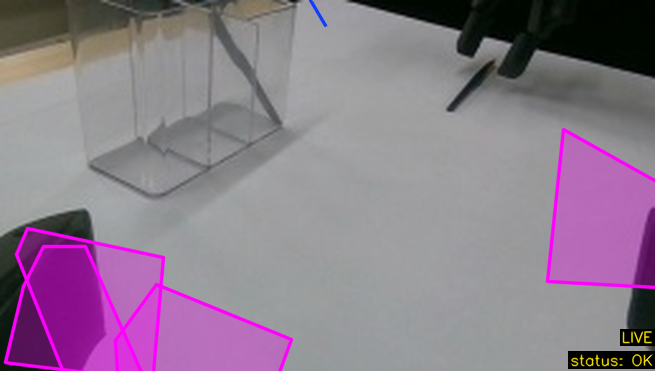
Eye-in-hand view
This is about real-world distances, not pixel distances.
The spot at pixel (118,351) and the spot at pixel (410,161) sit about 23 centimeters from each other.
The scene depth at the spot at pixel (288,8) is 34 centimeters.
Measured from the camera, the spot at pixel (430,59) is 56 centimeters away.
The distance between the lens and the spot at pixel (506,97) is 49 centimeters.
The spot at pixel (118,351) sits 21 centimeters from the camera.
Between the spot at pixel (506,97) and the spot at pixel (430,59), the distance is 10 centimeters.
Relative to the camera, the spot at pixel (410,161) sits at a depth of 37 centimeters.
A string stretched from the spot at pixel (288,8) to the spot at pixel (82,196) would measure 16 centimeters.
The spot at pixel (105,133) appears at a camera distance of 30 centimeters.
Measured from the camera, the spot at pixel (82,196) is 29 centimeters away.
